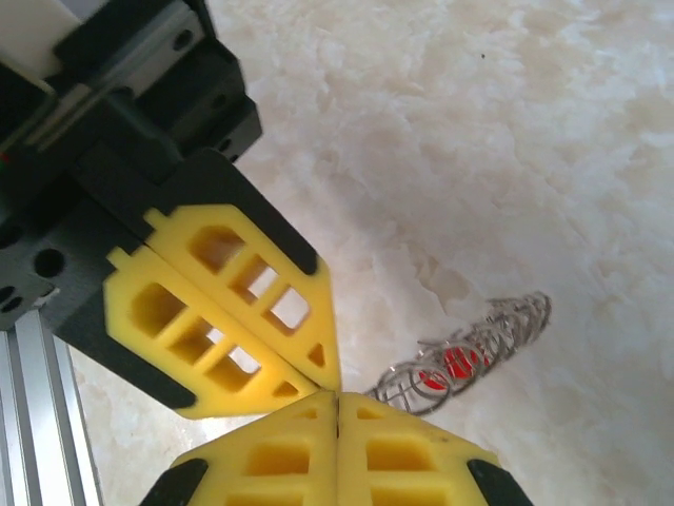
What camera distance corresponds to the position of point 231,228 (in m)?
0.097

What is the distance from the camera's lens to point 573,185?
1.027 feet

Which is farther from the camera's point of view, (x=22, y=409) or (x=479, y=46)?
(x=479, y=46)

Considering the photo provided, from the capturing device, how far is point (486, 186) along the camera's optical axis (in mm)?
325

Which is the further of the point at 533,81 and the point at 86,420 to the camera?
the point at 533,81

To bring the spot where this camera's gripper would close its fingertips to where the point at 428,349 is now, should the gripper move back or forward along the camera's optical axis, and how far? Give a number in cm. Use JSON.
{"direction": "forward", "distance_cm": 18.8}

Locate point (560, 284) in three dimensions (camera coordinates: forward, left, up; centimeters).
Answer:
(28.4, -15.4, -1.8)

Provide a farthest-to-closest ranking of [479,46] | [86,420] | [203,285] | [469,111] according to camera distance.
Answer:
[479,46]
[469,111]
[86,420]
[203,285]

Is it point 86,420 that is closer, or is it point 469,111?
point 86,420

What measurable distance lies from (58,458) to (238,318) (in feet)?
0.956

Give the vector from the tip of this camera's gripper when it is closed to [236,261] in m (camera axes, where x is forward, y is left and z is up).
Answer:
(0.006, 0.025, 0.034)

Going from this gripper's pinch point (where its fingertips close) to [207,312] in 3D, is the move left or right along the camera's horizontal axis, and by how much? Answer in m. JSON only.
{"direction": "left", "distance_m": 0.031}

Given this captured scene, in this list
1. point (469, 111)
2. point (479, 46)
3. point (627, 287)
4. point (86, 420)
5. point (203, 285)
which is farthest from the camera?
point (479, 46)

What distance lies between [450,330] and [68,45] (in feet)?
0.842

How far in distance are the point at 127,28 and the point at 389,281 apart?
24.0 centimetres

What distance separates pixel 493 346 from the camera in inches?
10.81

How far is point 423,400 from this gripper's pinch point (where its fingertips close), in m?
0.193

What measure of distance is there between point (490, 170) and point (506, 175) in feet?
0.042

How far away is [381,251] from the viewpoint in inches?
12.48

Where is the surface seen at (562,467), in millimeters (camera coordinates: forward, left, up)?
(241, -133, -124)

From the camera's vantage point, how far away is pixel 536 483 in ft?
0.788

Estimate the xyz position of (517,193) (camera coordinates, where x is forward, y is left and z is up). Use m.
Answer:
(0.318, -0.139, 0.049)

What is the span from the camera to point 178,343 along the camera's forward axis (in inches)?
3.86

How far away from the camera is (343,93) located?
0.390m

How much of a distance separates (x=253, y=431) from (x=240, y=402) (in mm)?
34

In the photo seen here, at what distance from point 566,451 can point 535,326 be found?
7.7 centimetres

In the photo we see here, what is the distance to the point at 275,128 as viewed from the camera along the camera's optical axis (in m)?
0.386
